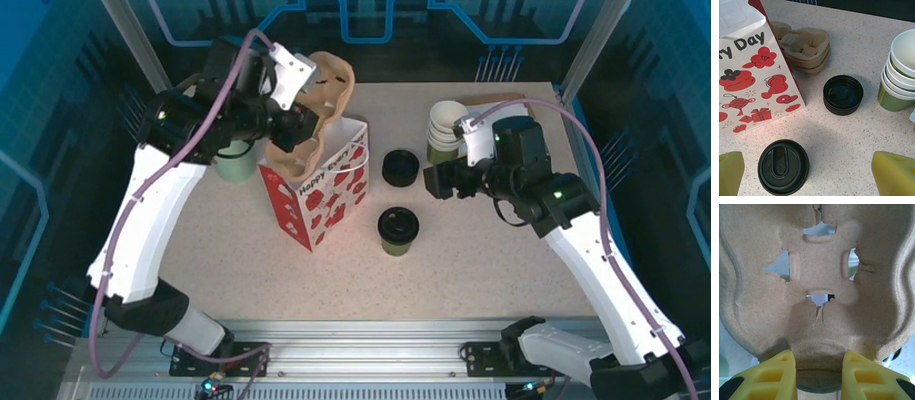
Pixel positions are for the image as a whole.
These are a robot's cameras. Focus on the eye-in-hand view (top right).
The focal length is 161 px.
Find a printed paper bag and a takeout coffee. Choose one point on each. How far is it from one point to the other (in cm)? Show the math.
Printed paper bag: pixel (735, 69), depth ≈ 24.9 cm
Takeout coffee: pixel (783, 166), depth ≈ 25.9 cm
Gap across the image ≈ 17.2 cm
Depth gap = 25.9 - 24.9 = 1.0 cm
Straight-line distance = sqrt(gap across the image^2 + depth gap^2) = sqrt(17.2^2 + 1.0^2) = 17.2 cm
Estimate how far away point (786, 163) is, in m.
0.259
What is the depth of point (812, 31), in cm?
41.6
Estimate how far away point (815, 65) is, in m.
0.396
